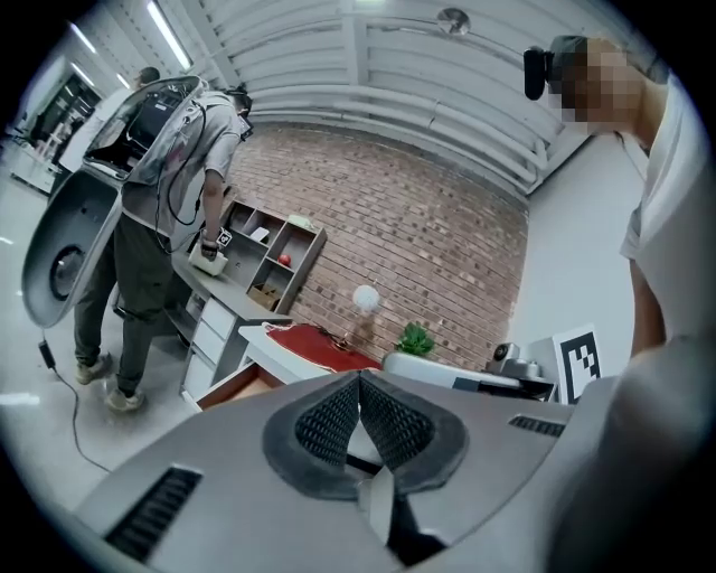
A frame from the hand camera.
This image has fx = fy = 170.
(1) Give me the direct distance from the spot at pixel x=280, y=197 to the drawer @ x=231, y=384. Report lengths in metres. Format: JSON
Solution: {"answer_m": 1.362}
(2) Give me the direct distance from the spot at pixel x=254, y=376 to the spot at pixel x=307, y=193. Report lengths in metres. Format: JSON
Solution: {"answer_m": 1.298}
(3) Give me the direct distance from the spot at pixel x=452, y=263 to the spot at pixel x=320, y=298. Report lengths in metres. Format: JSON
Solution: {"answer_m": 0.916}
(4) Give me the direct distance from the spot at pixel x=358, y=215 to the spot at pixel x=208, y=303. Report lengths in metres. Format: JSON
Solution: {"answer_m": 1.071}
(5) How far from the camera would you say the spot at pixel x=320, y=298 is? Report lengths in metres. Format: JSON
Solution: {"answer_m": 1.078}
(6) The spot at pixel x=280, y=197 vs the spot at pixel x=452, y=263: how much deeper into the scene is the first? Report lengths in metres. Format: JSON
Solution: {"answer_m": 0.181}
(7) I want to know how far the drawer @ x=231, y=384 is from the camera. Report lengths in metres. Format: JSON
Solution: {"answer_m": 0.430}
